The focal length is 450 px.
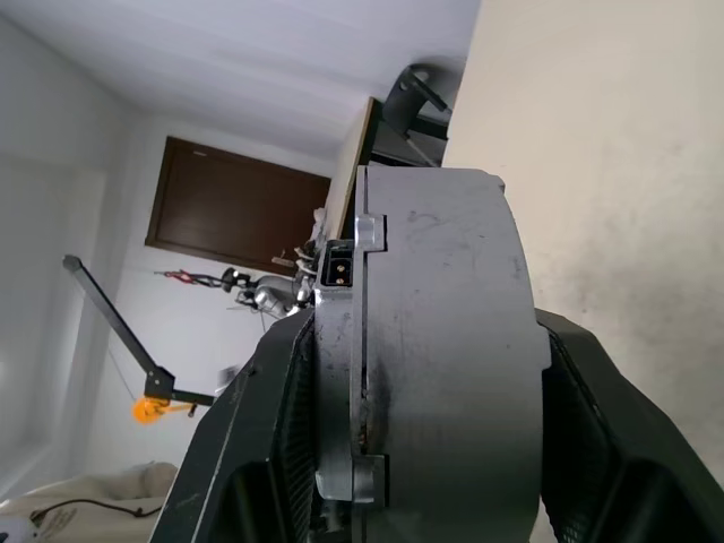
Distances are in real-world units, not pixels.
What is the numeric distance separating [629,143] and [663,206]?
52 millimetres

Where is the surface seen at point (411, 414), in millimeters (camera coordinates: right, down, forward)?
(8, 22, 67)

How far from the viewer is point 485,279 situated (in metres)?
0.075

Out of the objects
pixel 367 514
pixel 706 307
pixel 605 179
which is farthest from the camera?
pixel 605 179

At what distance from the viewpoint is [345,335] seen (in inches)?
3.02

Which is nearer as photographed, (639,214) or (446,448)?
(446,448)

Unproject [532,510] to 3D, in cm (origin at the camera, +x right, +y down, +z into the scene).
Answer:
(2.7, 3.6, 6.7)

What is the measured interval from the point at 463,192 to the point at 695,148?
19.1cm

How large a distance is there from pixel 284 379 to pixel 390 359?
0.054ft

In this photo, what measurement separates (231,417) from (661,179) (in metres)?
0.249

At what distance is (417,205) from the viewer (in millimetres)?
86

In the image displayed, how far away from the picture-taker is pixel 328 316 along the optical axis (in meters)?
0.078

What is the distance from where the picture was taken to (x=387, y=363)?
6.9 centimetres

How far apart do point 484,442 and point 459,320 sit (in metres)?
0.019

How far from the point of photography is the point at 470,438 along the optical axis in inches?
2.63

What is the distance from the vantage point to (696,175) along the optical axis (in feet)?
0.681

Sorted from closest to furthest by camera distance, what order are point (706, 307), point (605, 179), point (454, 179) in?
point (454, 179) → point (706, 307) → point (605, 179)

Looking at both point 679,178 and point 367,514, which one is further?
point 679,178

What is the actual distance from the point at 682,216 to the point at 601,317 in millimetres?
66

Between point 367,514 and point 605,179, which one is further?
point 605,179

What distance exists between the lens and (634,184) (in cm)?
24.4

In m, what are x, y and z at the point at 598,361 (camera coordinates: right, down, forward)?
(0.038, 0.014, 0.070)

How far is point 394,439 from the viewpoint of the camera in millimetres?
67
